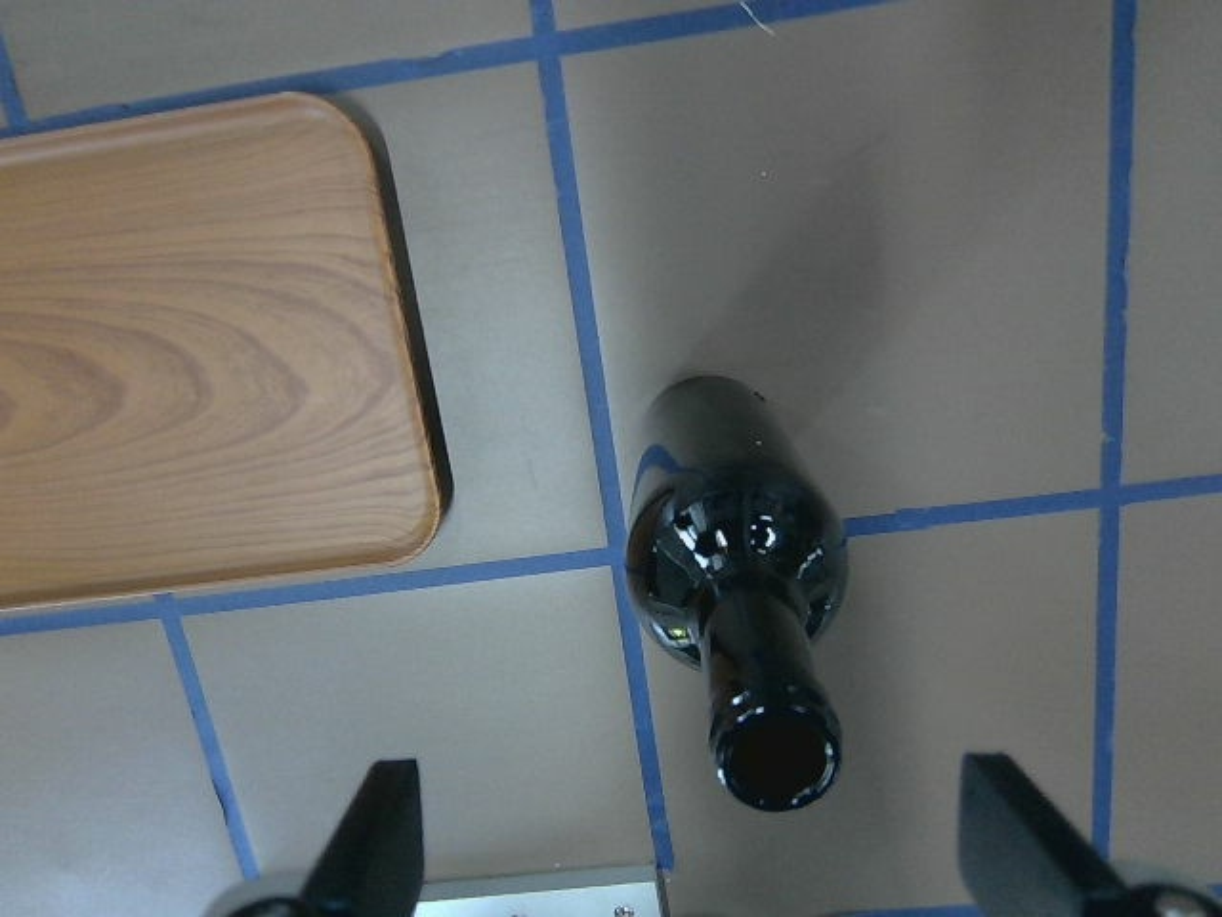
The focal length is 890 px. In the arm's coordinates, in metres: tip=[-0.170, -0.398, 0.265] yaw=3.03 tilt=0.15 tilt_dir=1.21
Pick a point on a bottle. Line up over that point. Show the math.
Bottle: pixel (736, 543)
Spot straight below the gripper: (672, 554)
Gap right in the image ≈ 0.019 m
Gap up in the image ≈ 0.005 m
Image right, in the arm's axes = (cos(yaw), sin(yaw)) = (cos(3.03), sin(3.03)) = (-0.994, 0.111)
Image up, in the arm's axes = (-sin(yaw), cos(yaw)) = (-0.111, -0.994)
Move = gap right * image right + gap up * image up = 0.019 * (-0.994, 0.111) + 0.005 * (-0.111, -0.994) = (-0.019, -0.003) m
New position = tip + move = (-0.170, -0.398) + (-0.019, -0.003) = (-0.189, -0.401) m
Distance to move = sqrt((-0.019)^2 + (-0.003)^2) = 0.019 m
Lined up already (within 0.02 m)? 0.019 < 0.02, so yes
